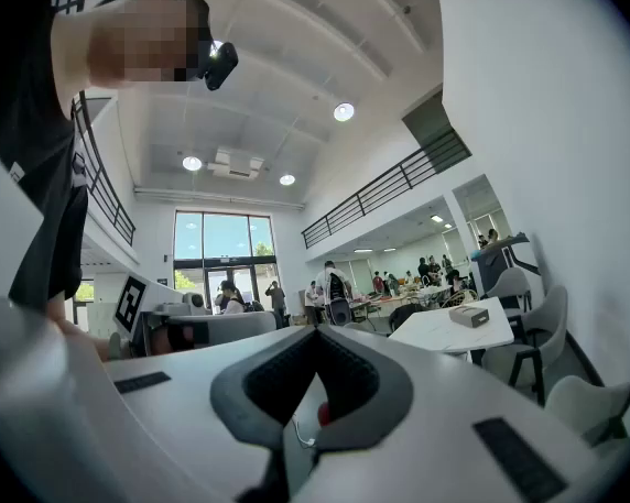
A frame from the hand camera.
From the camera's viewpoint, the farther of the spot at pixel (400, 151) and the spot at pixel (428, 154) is the spot at pixel (400, 151).
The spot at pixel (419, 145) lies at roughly 10.9 feet from the camera.
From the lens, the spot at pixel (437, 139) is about 9.7 feet away.
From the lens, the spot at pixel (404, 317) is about 5.7 feet away.
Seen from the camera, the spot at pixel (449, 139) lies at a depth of 9.0 feet.
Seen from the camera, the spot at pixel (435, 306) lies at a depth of 8.6 feet.
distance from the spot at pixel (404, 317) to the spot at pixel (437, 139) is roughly 13.6 feet
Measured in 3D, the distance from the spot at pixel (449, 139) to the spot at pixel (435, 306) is 12.4 feet.
